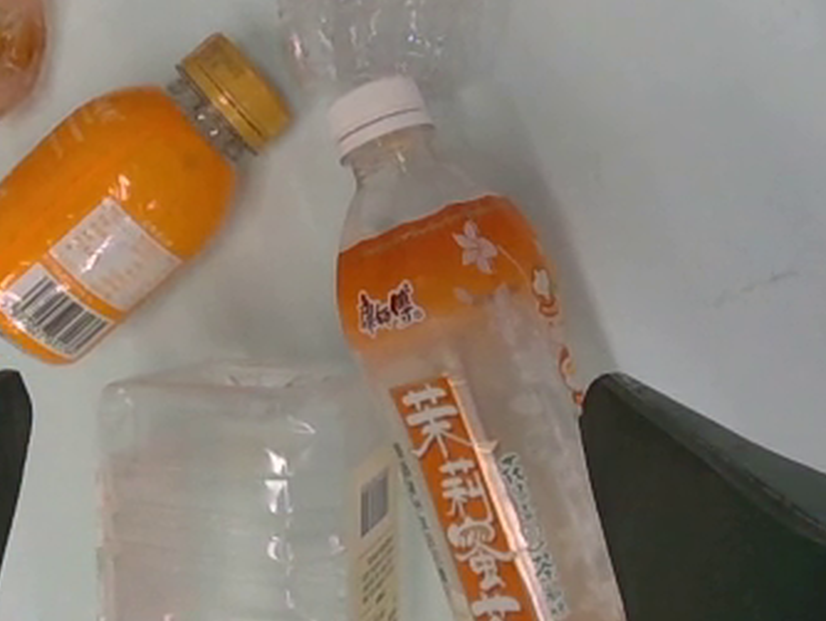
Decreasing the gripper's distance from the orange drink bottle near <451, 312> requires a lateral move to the right.
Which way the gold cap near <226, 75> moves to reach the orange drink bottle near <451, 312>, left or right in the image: right.
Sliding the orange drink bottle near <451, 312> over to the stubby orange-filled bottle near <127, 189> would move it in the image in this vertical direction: up.
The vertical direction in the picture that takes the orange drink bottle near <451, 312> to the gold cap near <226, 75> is up.
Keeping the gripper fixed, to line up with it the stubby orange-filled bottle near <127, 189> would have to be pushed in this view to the right.
